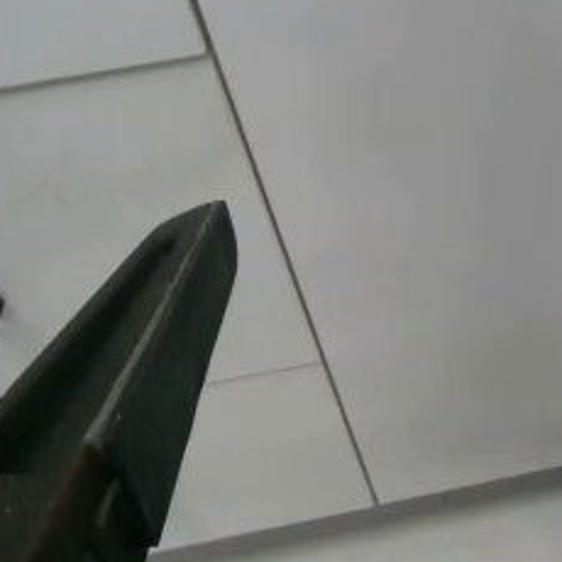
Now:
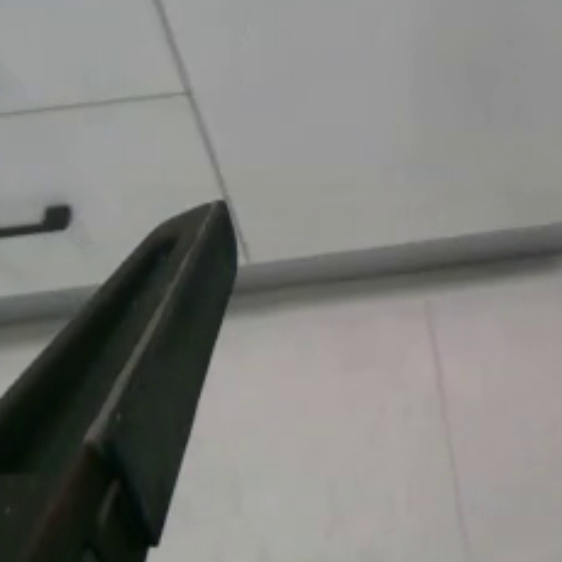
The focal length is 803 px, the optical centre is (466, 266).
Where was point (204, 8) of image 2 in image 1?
[364, 277]
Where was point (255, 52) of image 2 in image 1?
[425, 313]
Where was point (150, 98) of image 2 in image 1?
[279, 375]
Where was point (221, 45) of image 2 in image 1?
[381, 312]
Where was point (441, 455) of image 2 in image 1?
out of view
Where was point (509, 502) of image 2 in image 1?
out of view
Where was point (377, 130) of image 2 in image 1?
out of view
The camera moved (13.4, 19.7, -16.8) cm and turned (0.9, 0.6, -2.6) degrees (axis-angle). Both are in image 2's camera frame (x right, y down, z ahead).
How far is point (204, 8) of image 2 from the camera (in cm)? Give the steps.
Same point in image 1: (364, 277)
Lens distortion: small
Corrected for the turn = (364, 277) rotated by (-0.9, -0.6, 2.6) degrees = (355, 285)
Shift in y = 285 − 8 = 277 px
Pixels from centre = 285 − 266 = 19 px
Depth = (focal length × move down − pixels from centre × move ahead) / shift = (803 × 19.7 − 19 × (-16.8)) / 277 = (15819.1 − (-319.2)) / 277 = 16138.3 / 277 = 58.3 cm
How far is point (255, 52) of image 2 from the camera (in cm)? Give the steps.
Same point in image 1: (425, 313)
Lens distortion: small
Corrected for the turn = (425, 313) rotated by (-0.9, -0.6, 2.6) degrees = (414, 324)
Shift in y = 324 − 52 = 272 px
Pixels from centre = 324 − 266 = 58 px
Depth = (focal length × move down − pixels from centre × move ahead) / shift = (803 × 19.7 − 58 × (-16.8)) / 272 = (15819.1 − (-974.4)) / 272 = 16793.5 / 272 = 61.7 cm
